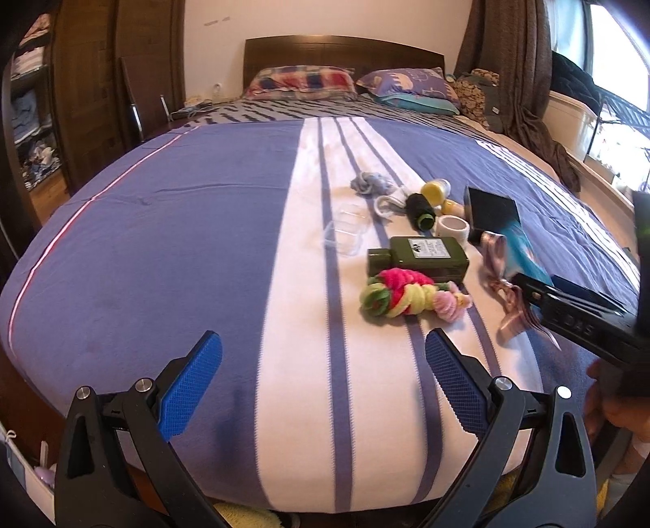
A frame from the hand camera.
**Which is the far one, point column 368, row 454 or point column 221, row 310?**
I'd go with point column 221, row 310.

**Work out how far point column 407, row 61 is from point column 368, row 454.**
approx 2046 millimeters

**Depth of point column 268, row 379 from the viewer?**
The depth is 134 millimeters.

